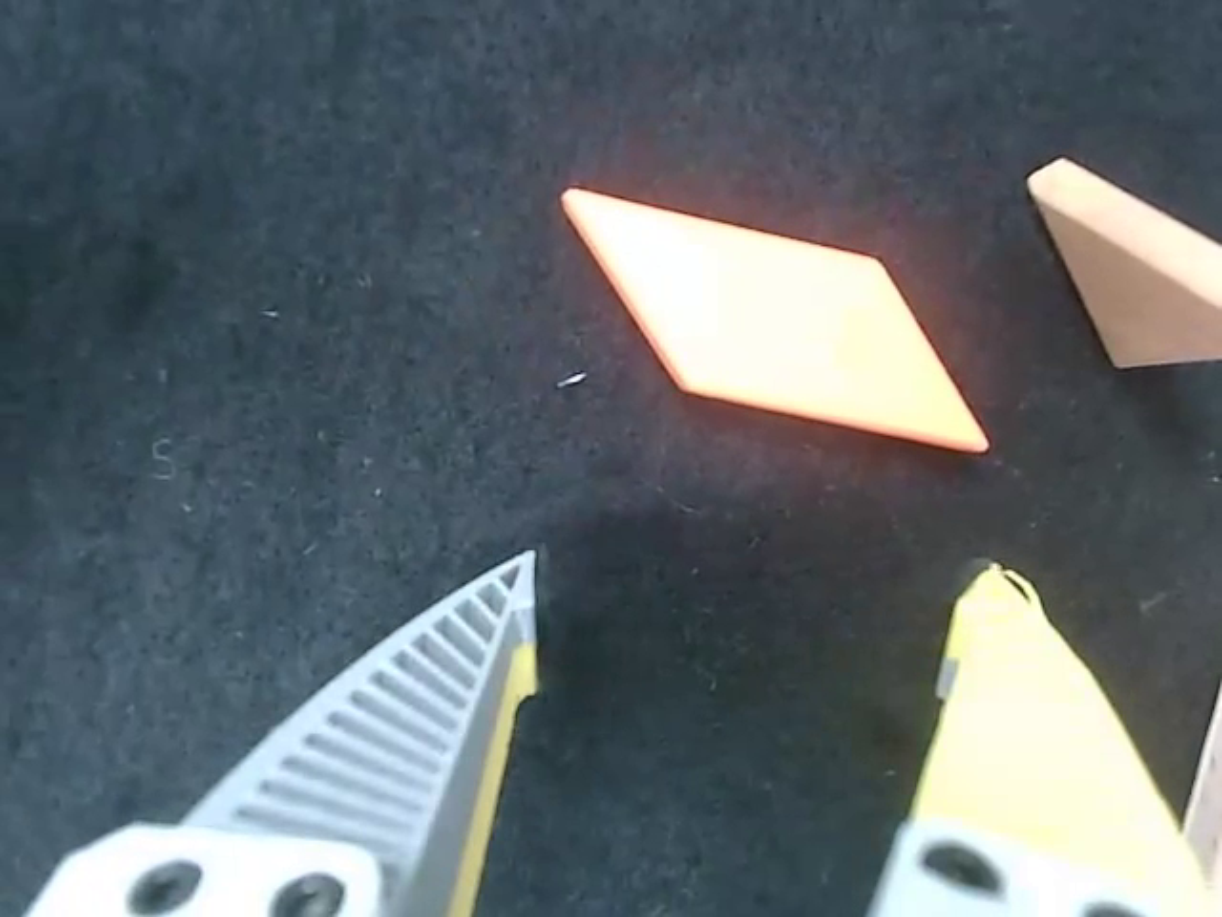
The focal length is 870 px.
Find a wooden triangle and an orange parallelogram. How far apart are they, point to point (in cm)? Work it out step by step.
Wooden triangle: pixel (1146, 289), depth ≈ 12.6 cm
Orange parallelogram: pixel (772, 321), depth ≈ 13.4 cm
Offset in the image plane ≈ 5.2 cm
Depth offset = 13.4 - 12.6 = 0.8 cm
Total distance = √(offset in the image plane² + depth offset²) = √(5.2² + 0.8²) = 5.3 cm
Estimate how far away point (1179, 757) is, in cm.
14.5
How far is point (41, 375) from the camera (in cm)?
13.2
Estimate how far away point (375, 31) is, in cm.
13.3
